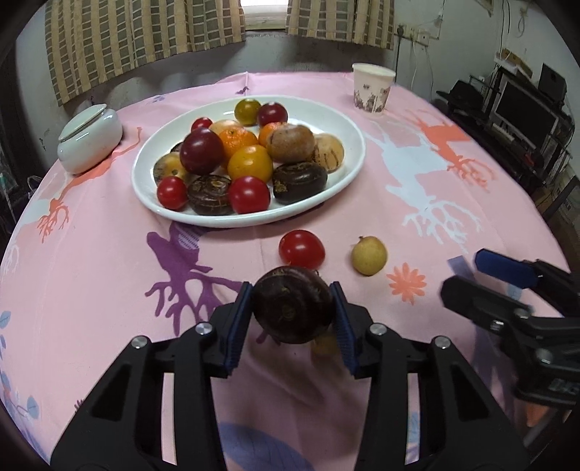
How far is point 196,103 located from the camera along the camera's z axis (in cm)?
33.6

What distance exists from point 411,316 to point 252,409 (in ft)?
0.40

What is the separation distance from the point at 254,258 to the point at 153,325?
0.09m

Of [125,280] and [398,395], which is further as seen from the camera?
[125,280]

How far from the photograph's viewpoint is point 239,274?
6.07 inches

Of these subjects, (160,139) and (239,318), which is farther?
(160,139)

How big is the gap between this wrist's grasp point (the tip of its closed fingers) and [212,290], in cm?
5.2

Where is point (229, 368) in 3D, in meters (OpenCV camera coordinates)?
(-0.021, 0.049, 0.066)

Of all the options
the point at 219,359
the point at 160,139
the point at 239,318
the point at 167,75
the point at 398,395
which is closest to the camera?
the point at 398,395

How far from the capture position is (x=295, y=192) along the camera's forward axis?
0.561 ft

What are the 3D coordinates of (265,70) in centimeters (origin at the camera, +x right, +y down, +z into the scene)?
(-10.5, -68.3, 77.6)

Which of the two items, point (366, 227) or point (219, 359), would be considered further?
point (366, 227)

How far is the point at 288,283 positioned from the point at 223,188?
0.10 meters

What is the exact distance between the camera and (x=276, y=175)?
0.587ft

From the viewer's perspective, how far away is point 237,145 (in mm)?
188

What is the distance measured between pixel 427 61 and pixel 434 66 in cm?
5.1

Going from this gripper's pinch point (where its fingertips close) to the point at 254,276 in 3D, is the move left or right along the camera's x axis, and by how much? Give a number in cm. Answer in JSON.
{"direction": "left", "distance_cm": 2.5}

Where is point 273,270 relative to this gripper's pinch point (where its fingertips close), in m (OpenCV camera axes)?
(-0.008, -0.015, -0.023)

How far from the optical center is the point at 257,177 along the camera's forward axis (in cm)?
17.2

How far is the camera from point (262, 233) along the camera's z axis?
0.17m

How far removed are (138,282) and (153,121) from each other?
30.9 centimetres

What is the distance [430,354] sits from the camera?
0.06 meters

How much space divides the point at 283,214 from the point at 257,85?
0.38 meters

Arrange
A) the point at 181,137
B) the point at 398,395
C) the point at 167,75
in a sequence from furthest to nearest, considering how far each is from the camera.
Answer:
the point at 167,75, the point at 181,137, the point at 398,395

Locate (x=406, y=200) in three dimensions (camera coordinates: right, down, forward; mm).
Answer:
(118, -29, 202)

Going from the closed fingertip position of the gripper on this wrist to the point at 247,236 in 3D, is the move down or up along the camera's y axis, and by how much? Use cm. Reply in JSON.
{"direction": "up", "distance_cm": 3.0}

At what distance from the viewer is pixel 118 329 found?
0.12m
